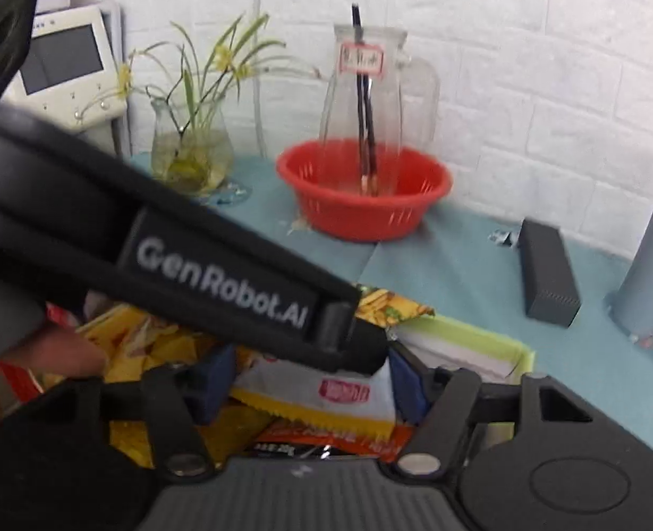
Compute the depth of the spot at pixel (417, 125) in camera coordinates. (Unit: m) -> 0.392
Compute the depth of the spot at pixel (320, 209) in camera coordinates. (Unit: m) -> 0.391
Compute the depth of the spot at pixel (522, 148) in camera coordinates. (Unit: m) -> 0.425
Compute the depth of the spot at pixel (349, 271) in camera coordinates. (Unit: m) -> 0.368
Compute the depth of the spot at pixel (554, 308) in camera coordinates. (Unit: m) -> 0.309
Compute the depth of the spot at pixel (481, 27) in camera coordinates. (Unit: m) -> 0.370
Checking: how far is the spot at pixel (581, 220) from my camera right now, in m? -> 0.432
